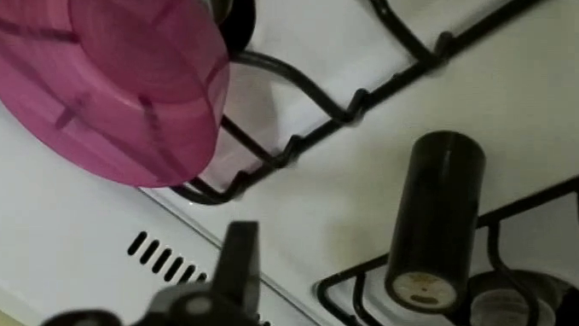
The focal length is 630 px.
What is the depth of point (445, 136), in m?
0.334
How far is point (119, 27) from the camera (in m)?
0.257
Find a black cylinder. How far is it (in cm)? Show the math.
Pixel: (440, 198)
Edges: (398, 215), (475, 228)
Size in the image = √((475 - 398)² + (228 - 215)²) = 78 px
True size ≈ 3.8 cm
Distance = focal length · true size / size in the image = 630 · 3.8 / 78 = 30.7 cm
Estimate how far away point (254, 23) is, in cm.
35.7
